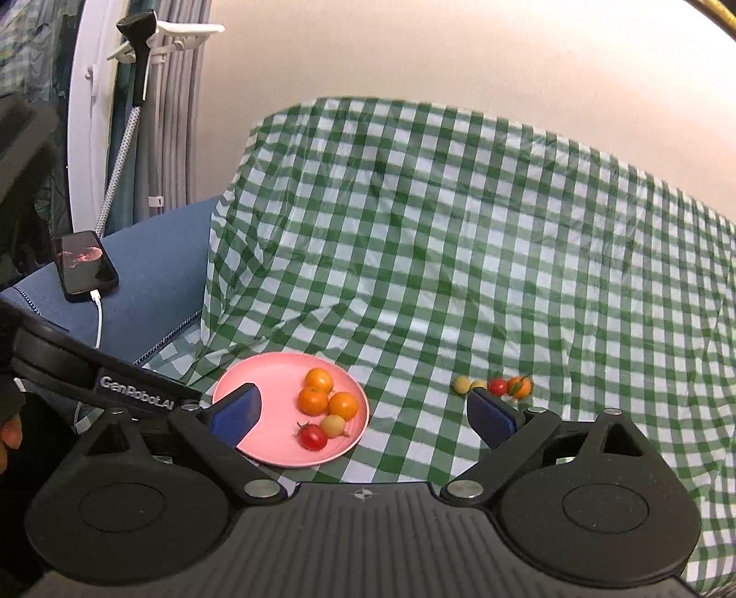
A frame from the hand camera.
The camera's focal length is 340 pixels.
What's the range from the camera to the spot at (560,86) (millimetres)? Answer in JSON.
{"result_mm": 638}
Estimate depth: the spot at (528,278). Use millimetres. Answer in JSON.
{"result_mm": 655}
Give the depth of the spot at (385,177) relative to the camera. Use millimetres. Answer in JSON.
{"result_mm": 703}
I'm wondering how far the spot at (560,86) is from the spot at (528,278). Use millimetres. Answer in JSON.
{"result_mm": 531}
